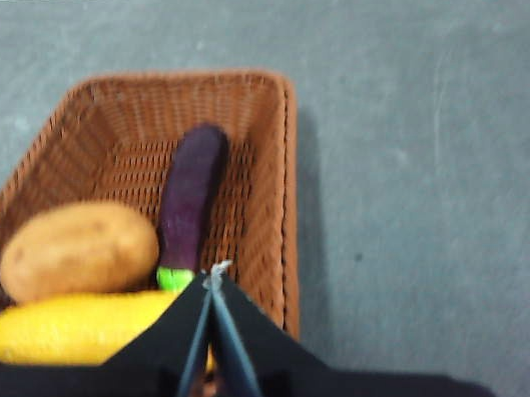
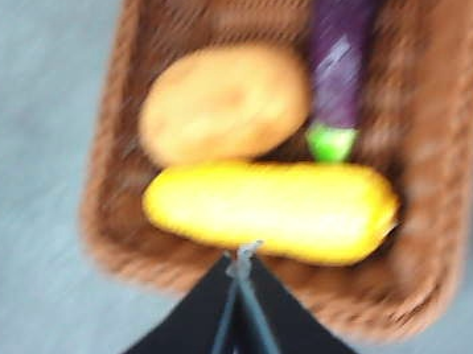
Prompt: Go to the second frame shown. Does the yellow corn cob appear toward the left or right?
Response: Right

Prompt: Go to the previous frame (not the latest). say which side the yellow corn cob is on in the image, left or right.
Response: Left

